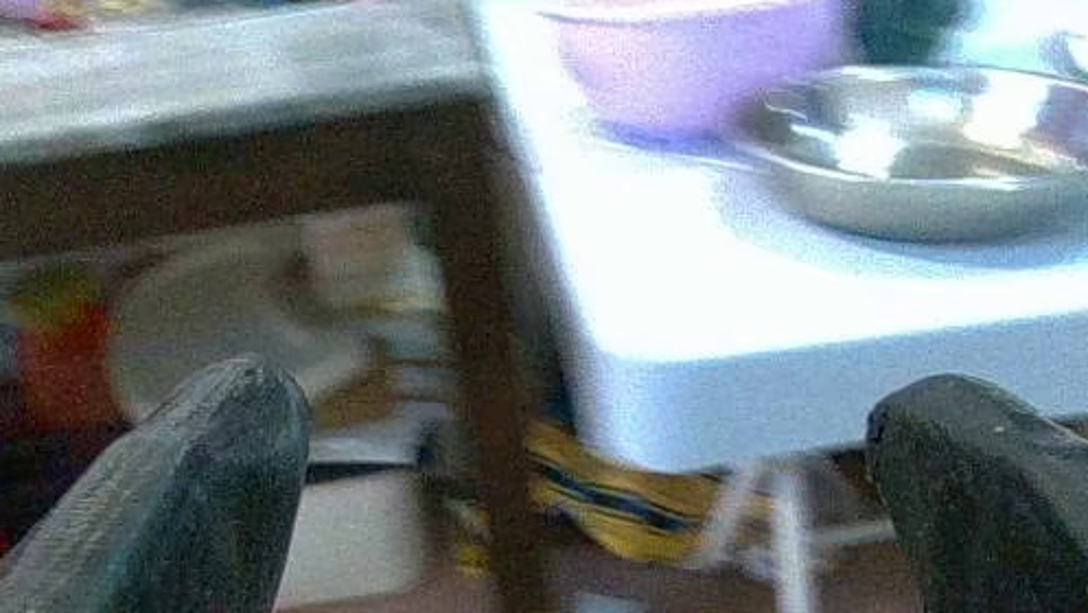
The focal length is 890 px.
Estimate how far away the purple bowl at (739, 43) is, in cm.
37.9
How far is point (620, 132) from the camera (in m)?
0.42
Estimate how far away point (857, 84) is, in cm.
35.7
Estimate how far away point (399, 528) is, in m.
1.06
